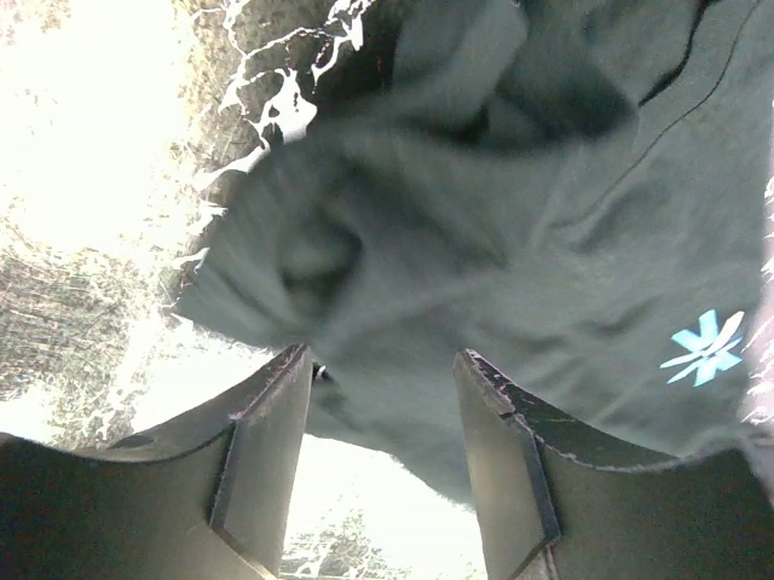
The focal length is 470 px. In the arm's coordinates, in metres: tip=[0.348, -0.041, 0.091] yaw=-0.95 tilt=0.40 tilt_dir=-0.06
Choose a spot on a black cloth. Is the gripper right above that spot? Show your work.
Black cloth: at (541, 204)
Spot straight below the gripper: (342, 255)
Error right in the image: about 0.089 m
Error up in the image: about 0.019 m
Image right, in the arm's axes = (cos(yaw), sin(yaw)) = (cos(-0.95), sin(-0.95)) = (0.582, -0.813)
Image up, in the arm's axes = (-sin(yaw), cos(yaw)) = (0.813, 0.582)
Move = error right * image right + error up * image up = 0.089 * (0.582, -0.813) + 0.019 * (0.813, 0.582) = (0.067, -0.061) m
New position = tip + move = (0.348, -0.041) + (0.067, -0.061) = (0.415, -0.102) m
Distance to move = sqrt(0.067^2 + (-0.061)^2) = 0.091 m
Lined up (within 0.02 m)? 0.091 >= 0.02, so no
